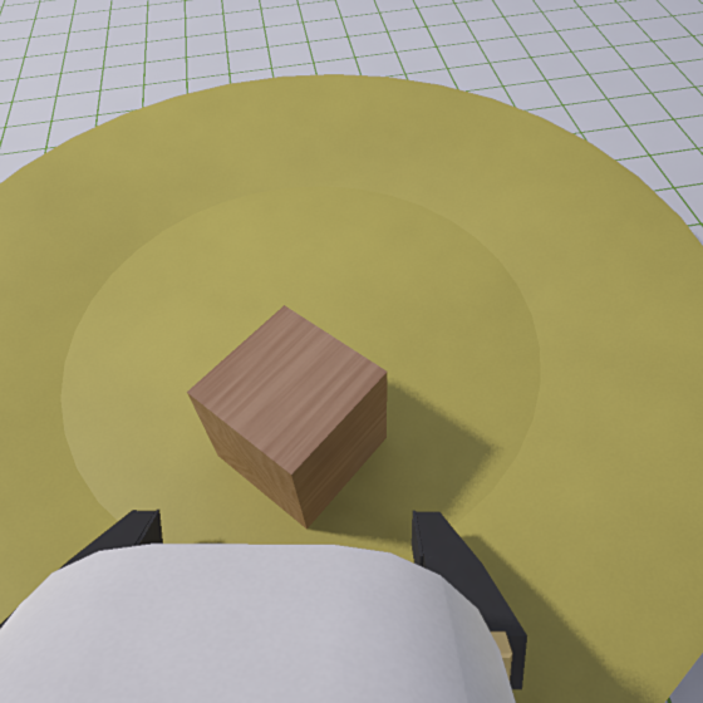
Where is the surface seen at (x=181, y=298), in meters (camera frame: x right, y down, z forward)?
(-0.060, -0.019, 0.213)

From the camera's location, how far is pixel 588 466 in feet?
0.541

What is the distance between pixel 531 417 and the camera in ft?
0.591

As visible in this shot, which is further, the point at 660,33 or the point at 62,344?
the point at 660,33

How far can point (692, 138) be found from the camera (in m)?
0.261

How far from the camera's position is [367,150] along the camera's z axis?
250 millimetres

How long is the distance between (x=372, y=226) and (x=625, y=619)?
0.501ft

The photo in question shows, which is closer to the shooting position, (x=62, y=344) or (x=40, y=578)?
(x=40, y=578)

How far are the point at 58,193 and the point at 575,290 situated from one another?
0.193m

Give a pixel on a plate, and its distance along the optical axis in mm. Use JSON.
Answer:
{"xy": [421, 274], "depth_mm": 215}

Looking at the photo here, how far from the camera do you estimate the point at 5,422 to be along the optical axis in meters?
0.181

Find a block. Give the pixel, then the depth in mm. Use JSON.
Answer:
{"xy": [294, 412], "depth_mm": 144}

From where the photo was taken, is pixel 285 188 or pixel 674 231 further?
pixel 285 188

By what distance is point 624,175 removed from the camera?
0.220m

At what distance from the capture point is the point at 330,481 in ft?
0.520

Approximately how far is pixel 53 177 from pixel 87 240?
33 mm

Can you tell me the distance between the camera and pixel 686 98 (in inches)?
10.94

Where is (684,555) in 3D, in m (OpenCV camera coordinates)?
(0.078, 0.048, 0.143)

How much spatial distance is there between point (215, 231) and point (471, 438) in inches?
4.93
